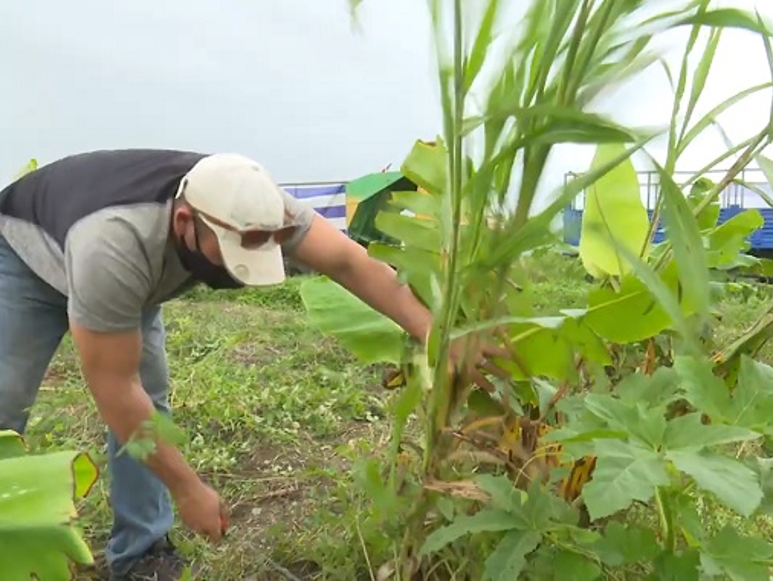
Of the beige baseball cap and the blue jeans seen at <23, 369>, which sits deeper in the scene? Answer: The blue jeans
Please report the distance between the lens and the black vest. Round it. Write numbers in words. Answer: Two hundred forty-two centimetres
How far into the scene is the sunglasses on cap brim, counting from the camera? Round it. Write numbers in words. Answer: Two hundred twenty-seven centimetres
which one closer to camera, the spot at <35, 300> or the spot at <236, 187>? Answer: The spot at <236, 187>
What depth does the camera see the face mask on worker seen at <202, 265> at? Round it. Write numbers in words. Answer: Two hundred forty-one centimetres
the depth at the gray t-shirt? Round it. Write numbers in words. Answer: Two hundred thirty-one centimetres
